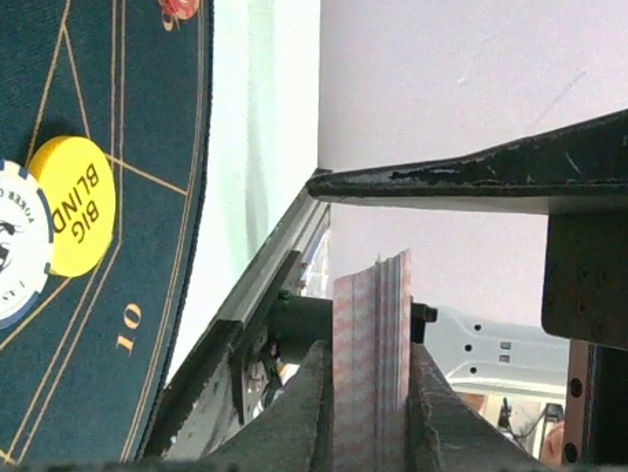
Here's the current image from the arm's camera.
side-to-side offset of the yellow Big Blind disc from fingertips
10.7 centimeters left

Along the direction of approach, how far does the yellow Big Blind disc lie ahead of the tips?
7.9 centimeters

